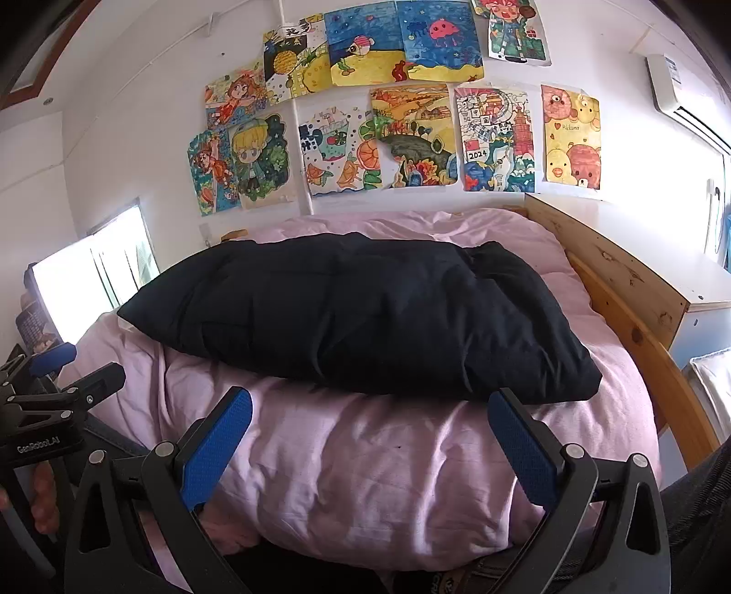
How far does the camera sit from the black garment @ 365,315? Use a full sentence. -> The z-distance from the camera to the black garment @ 365,315 is 21.8 cm.
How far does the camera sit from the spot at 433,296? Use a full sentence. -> The z-distance from the camera to the spot at 433,296 is 23.5 cm.
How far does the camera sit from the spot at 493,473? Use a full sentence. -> The z-distance from the camera to the spot at 493,473 is 18.7 cm.
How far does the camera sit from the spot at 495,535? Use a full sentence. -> The z-distance from the camera to the spot at 495,535 is 15.9 cm.
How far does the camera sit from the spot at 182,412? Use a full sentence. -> The z-distance from the camera to the spot at 182,412 is 25.8 cm.
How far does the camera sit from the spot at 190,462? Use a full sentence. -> The z-distance from the camera to the spot at 190,462 is 6.0 cm.
